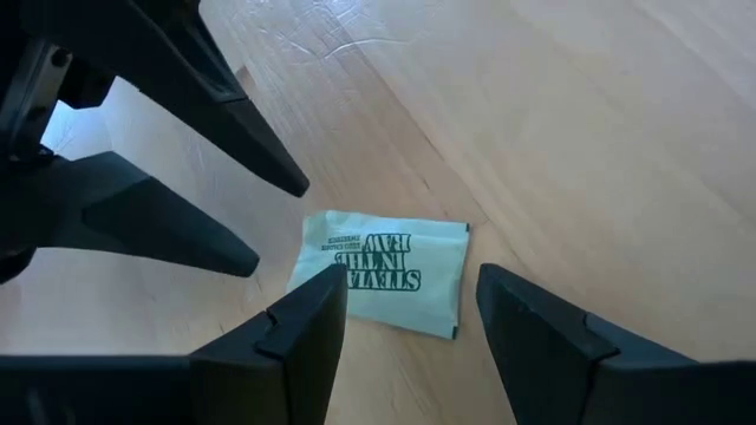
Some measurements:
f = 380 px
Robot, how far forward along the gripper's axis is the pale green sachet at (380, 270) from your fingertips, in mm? It's 7 millimetres.
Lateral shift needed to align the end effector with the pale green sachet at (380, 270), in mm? 10 millimetres left.
